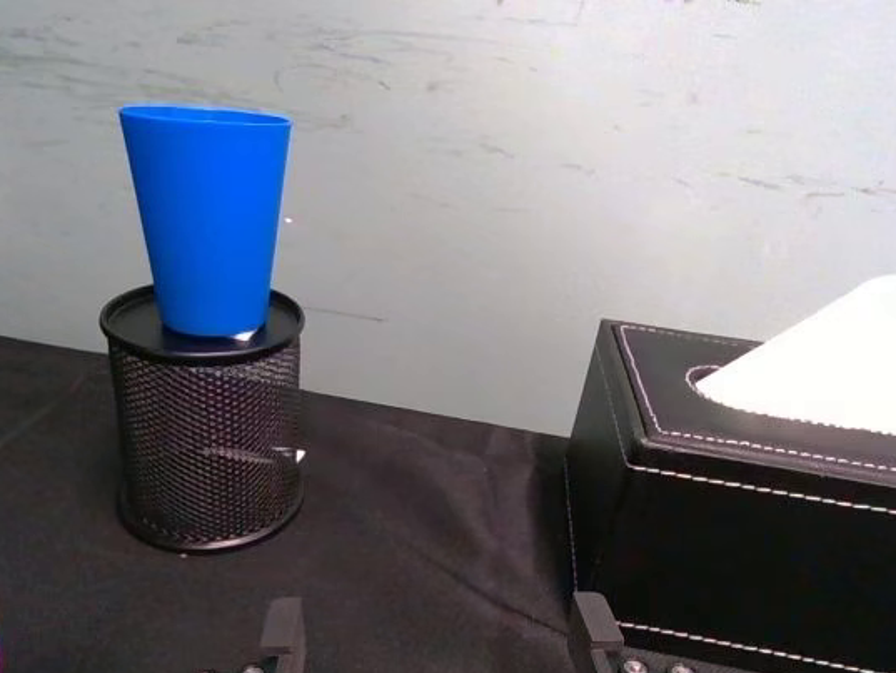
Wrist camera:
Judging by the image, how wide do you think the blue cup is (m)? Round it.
0.05
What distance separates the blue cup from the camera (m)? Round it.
0.23
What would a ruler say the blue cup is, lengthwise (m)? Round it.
0.09
